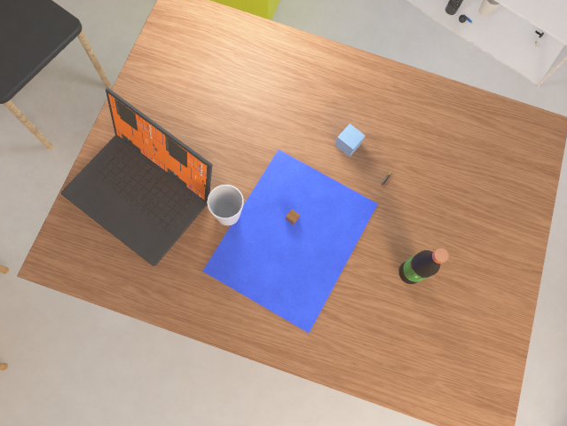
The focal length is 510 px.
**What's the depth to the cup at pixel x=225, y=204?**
1.3 m

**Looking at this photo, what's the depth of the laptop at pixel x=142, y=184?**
1.3 m

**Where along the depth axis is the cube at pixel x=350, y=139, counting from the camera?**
1.3 m

